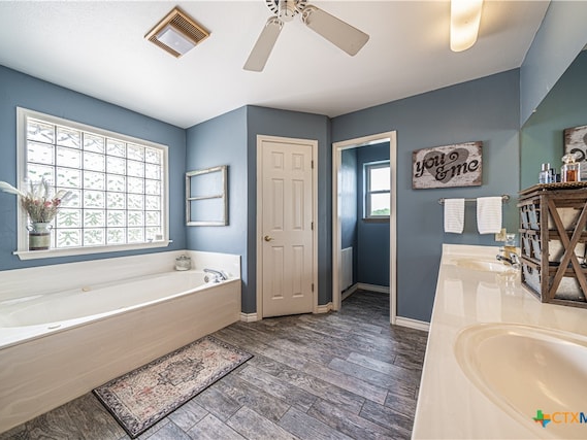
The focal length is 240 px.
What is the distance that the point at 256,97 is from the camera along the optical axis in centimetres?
244

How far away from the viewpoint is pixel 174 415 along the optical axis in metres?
1.35

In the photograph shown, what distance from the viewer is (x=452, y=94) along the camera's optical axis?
7.30ft

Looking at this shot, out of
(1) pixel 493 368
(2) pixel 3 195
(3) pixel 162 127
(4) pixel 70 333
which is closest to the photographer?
(1) pixel 493 368

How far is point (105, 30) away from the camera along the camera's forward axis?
1548mm

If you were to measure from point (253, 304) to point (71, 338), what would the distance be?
1.49 metres

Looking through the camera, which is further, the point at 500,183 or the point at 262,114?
the point at 262,114

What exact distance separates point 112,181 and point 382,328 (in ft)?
10.8

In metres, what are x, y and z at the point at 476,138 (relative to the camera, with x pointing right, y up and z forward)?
(1.61, 0.72, 2.13)

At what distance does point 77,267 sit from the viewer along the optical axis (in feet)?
7.44

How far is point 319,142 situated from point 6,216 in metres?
2.93

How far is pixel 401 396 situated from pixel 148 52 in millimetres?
2952

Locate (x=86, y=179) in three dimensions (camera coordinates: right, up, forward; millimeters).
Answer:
(-2114, 409, 2396)

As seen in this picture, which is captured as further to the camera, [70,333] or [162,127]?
[162,127]

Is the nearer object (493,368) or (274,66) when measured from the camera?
(493,368)

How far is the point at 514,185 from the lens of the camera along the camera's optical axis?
199cm

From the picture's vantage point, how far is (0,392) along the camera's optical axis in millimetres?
1238

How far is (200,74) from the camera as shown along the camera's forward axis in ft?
6.70

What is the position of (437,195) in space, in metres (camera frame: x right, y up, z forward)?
(1.37, 0.24, 2.28)

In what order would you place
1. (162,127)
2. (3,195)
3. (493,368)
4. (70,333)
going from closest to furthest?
(493,368)
(70,333)
(3,195)
(162,127)

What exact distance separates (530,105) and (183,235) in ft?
12.0

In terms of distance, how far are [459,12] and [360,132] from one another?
56.9 inches

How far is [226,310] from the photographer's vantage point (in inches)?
97.2
